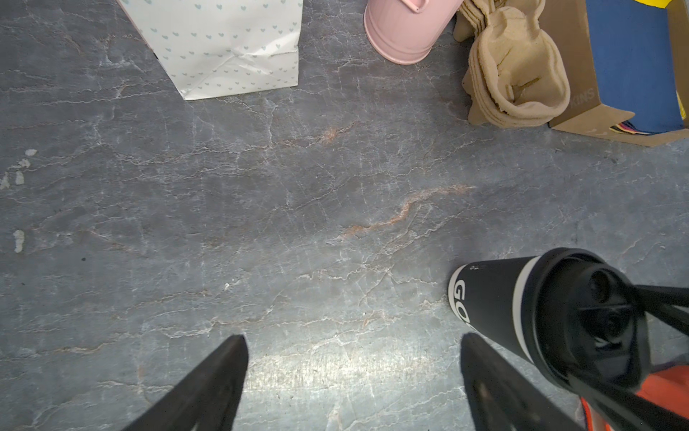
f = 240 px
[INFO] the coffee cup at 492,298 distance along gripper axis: 80mm
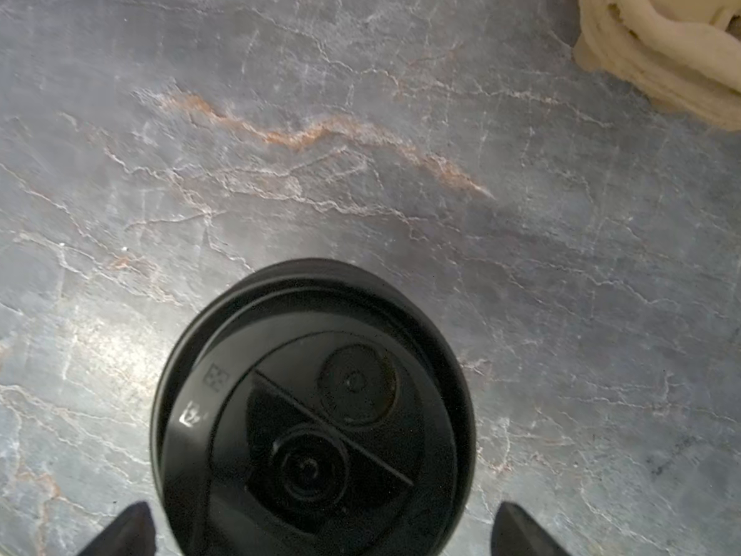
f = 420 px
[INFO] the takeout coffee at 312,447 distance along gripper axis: 12mm
